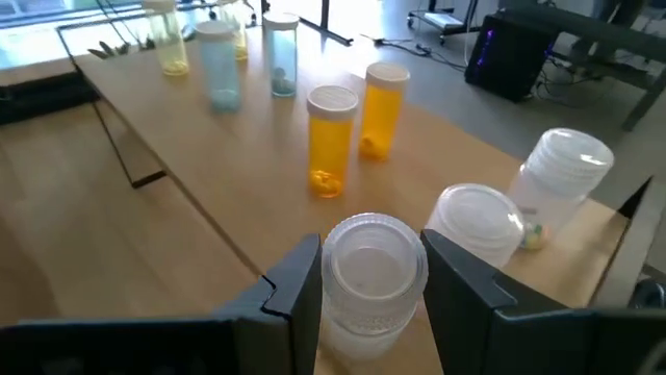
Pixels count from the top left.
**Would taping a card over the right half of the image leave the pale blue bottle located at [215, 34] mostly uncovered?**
Yes

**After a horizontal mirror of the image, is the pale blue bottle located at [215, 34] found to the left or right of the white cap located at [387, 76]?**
Right

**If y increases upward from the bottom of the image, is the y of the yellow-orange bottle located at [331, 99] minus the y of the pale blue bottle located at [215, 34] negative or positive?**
Negative

